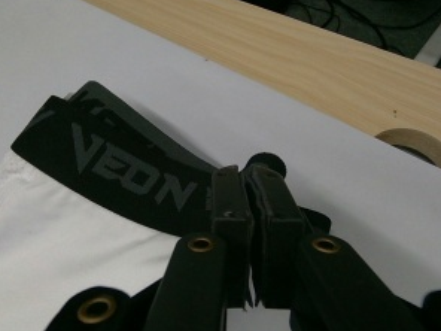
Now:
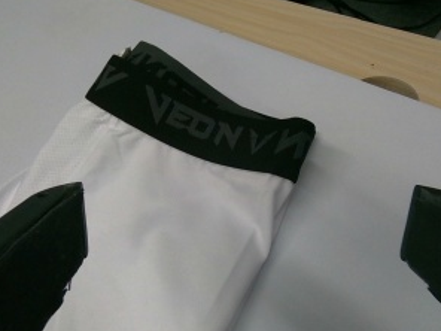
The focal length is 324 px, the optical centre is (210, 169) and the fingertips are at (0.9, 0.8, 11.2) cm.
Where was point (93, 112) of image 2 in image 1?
[7, 159]
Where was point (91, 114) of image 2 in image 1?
[4, 161]
